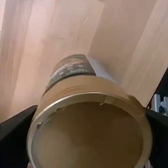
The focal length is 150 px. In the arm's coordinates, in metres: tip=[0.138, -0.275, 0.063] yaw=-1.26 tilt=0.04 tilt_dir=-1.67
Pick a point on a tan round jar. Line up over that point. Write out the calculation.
Tan round jar: at (89, 118)
Spot straight below the gripper: (83, 111)
Error right in the picture ~ -0.002 m
Error up in the picture ~ 0.019 m, ignoring height (the point only appears below the landing spot because of the viewpoint)
Picture right, in the arm's axes = (cos(yaw), sin(yaw)) = (cos(-1.26), sin(-1.26)) = (0.306, -0.952)
Picture up, in the arm's axes = (-sin(yaw), cos(yaw)) = (0.952, 0.306)
Move = error right * picture right + error up * picture up = -0.002 * (0.306, -0.952) + 0.019 * (0.952, 0.306) = (0.017, 0.008) m
New position = tip + move = (0.138, -0.275) + (0.017, 0.008) = (0.155, -0.267) m
Distance to move = sqrt(0.017**2 + 0.008**2) = 0.019 m
Lined up already (within 0.02 m)? 0.019 < 0.02, so yes
